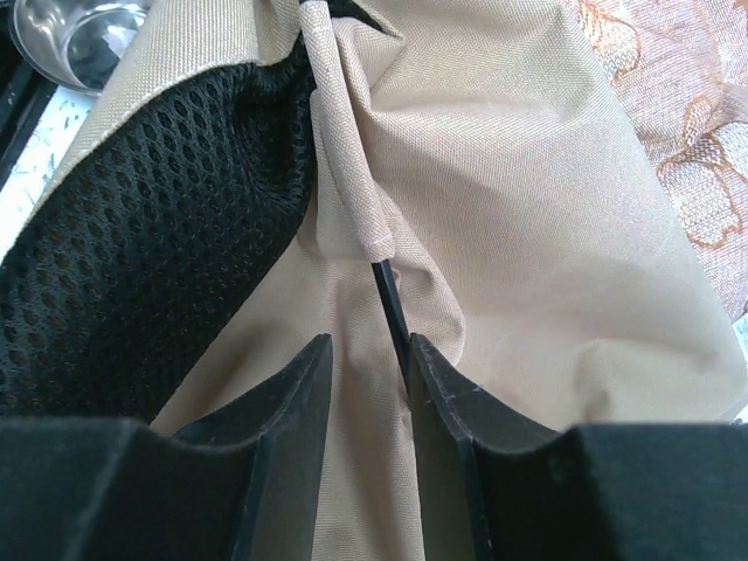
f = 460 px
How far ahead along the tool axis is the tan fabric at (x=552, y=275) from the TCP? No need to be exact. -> 51 millimeters
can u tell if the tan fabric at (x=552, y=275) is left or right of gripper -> right
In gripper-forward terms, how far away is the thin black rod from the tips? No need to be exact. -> 13 millimeters
